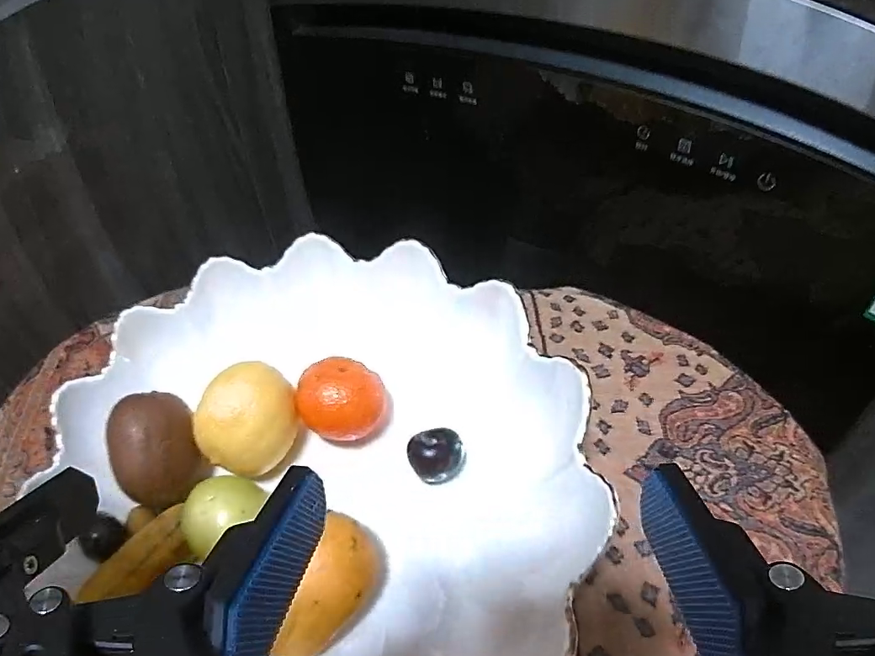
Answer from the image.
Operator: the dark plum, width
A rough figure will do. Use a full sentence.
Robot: For the dark plum, the width is 27 mm.
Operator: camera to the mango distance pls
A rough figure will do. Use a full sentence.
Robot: The picture puts the mango at a depth of 189 mm.
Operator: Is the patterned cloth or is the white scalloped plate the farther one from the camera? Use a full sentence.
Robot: Seen from the camera, of the patterned cloth and the white scalloped plate the further one is the patterned cloth.
